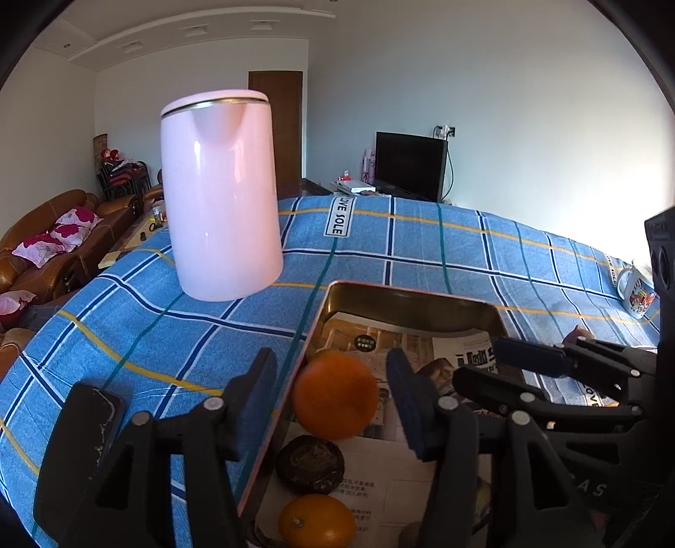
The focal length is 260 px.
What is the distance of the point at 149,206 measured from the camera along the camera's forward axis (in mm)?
2431

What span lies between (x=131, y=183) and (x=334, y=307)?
378.0 centimetres

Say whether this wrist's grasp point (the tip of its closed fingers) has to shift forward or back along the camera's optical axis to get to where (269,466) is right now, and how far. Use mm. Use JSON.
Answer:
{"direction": "back", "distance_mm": 23}

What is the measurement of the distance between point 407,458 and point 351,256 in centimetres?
25.8

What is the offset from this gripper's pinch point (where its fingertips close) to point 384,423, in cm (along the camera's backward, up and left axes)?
(-2.3, -5.6, -3.6)

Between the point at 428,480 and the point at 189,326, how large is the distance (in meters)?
0.236

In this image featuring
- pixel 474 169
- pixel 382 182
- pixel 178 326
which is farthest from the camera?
pixel 382 182

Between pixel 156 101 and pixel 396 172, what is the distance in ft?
11.886

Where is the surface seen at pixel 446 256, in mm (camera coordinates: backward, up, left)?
(-337, 45, -165)

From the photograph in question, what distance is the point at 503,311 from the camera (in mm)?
253

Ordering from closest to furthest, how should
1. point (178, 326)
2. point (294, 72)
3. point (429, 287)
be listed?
point (178, 326), point (429, 287), point (294, 72)

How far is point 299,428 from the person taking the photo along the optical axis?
14.7 cm

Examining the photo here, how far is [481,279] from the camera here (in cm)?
30.9

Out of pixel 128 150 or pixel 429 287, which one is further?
pixel 128 150

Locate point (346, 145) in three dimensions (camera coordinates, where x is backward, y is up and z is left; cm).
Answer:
(-267.6, 166.4, -18.9)

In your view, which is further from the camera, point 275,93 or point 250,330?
point 275,93

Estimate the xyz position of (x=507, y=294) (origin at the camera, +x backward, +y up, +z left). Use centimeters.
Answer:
(-28.2, -0.8, -23.3)

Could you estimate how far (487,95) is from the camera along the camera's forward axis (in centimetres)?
97.9

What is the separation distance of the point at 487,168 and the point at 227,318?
1.600 metres

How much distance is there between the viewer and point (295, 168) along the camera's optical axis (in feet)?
13.236

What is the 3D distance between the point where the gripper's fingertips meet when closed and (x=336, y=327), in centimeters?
9.4

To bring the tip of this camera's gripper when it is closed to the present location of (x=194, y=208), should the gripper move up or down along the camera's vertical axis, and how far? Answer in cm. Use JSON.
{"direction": "up", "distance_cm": 11.0}

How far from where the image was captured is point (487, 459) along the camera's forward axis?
11.9 cm

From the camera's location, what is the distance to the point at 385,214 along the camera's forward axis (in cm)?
37.3

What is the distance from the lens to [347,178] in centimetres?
228.5

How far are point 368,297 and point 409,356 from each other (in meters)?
0.062
